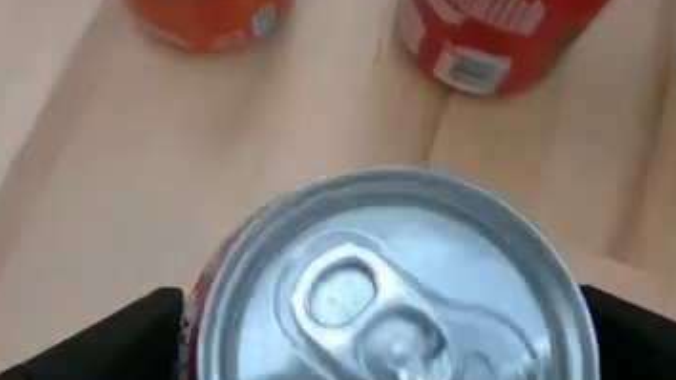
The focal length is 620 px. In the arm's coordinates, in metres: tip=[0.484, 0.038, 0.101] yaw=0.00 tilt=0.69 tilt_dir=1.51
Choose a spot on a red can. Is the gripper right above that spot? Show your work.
Red can: pixel (396, 354)
Going straight down, the gripper lands at: (381, 309)
Error right in the picture: about -0.002 m
Error up in the picture: about -0.010 m
Picture right, in the arm's axes = (cos(yaw), sin(yaw)) = (cos(0.00), sin(0.00)) = (1.000, 0.000)
Picture up, in the arm's axes = (-sin(yaw), cos(yaw)) = (0.000, 1.000)
Move = error right * picture right + error up * picture up = -0.002 * (1.000, 0.000) + (-0.010) * (0.000, 1.000) = (-0.002, -0.010) m
New position = tip + move = (0.484, 0.038) + (-0.002, -0.010) = (0.482, 0.028) m
Distance to move = sqrt((-0.002)^2 + (-0.010)^2) = 0.010 m
Lined up (within 0.02 m)? 0.010 < 0.02, so yes
